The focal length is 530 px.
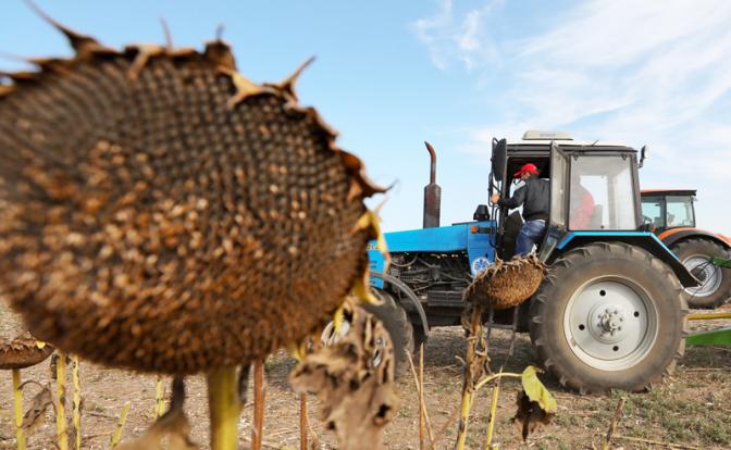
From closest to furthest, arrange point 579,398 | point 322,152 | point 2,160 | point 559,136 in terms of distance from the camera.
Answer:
point 2,160 → point 322,152 → point 579,398 → point 559,136

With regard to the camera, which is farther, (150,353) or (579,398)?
(579,398)

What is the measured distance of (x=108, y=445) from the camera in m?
3.78

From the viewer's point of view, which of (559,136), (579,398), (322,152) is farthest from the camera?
(559,136)

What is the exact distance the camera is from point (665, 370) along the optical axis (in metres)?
5.55

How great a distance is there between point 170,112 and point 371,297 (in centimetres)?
42

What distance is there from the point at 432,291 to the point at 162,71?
242 inches

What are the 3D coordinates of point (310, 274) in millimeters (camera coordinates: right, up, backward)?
(-81, -73, -778)

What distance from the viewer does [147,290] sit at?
657mm

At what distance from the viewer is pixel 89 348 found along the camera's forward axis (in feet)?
2.26

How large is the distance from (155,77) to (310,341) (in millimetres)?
645

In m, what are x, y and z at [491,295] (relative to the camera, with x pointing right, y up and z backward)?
(0.57, -0.32, -2.41)

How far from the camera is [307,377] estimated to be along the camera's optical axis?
0.85 metres

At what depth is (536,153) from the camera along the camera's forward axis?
20.6ft

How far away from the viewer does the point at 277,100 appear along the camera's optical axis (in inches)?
30.2

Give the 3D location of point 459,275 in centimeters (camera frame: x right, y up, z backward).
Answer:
(122, -65, -685)

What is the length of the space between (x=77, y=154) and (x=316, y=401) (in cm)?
525

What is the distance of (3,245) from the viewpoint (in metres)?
0.62

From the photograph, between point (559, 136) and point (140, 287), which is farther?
point (559, 136)

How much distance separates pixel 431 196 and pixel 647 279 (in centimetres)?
274

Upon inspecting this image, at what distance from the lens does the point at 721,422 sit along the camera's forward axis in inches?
171

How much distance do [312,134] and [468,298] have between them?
1868mm

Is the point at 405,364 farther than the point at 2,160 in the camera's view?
Yes
